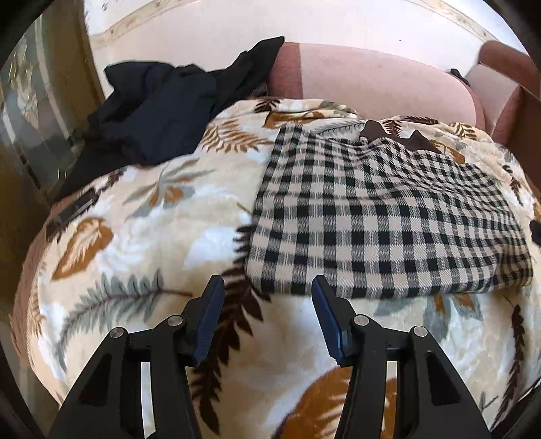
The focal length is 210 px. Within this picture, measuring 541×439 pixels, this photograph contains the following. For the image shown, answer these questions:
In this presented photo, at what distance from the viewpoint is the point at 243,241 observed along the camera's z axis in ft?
0.677

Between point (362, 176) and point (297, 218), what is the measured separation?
0.335 feet

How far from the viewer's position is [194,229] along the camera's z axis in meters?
0.197

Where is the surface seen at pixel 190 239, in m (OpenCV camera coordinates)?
(-0.077, 0.013, 0.193)

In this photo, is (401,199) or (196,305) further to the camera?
(401,199)

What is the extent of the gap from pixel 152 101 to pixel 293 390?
49.0 centimetres

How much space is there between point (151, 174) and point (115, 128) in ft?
0.560

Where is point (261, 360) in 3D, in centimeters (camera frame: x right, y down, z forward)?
(-0.6, 10.2, 13.5)

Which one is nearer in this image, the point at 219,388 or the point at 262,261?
the point at 219,388

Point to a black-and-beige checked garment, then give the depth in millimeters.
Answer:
(389, 220), 179 millimeters

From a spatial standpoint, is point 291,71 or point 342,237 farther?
point 291,71

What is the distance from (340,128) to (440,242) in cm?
33.9

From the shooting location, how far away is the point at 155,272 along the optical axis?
0.188 metres

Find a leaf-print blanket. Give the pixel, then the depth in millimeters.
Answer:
(142, 216), 249 millimeters

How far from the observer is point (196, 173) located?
30.0 cm

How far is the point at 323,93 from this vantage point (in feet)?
1.499

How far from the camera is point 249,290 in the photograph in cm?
17.5

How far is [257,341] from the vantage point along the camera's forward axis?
145mm

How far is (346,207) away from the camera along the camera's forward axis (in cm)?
19.2

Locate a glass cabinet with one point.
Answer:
(34,111)
